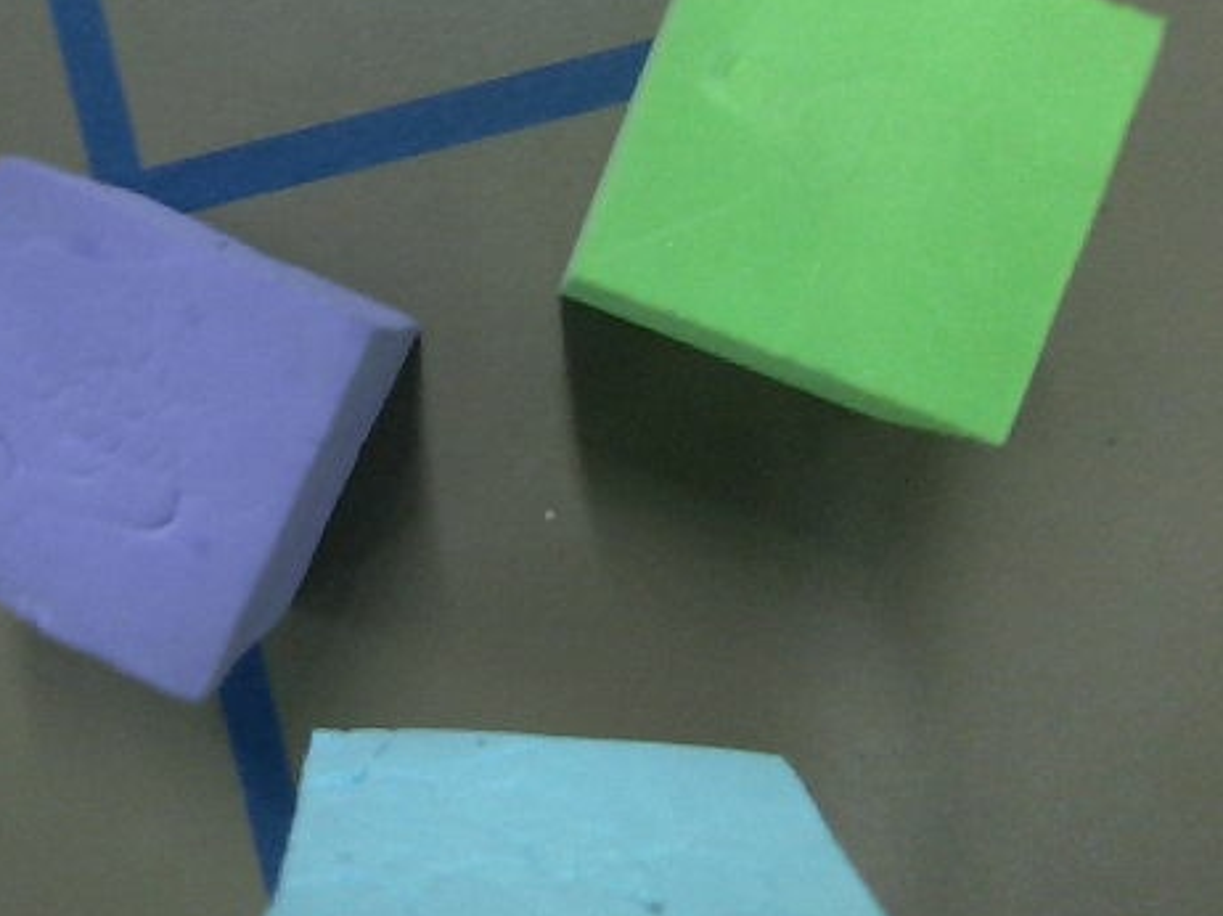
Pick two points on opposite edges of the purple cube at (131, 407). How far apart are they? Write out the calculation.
Actual size ≈ 6.0 cm
Endpoints: (32, 623), (212, 231)
Size in pixels = √((212 - 32)² + (623 - 231)²) = 431 px
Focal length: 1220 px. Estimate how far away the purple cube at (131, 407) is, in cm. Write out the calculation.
Depth = focal length · actual size / size in pixels = 1220 · 6.0 / 431 = 17.0 cm
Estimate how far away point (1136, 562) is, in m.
0.21
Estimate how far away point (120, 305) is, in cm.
16.9
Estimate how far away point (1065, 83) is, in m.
0.16
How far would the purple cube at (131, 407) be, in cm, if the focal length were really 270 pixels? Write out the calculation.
Depth = focal length · actual size / size in pixels = 270 · 6.0 / 431 = 3.8 cm
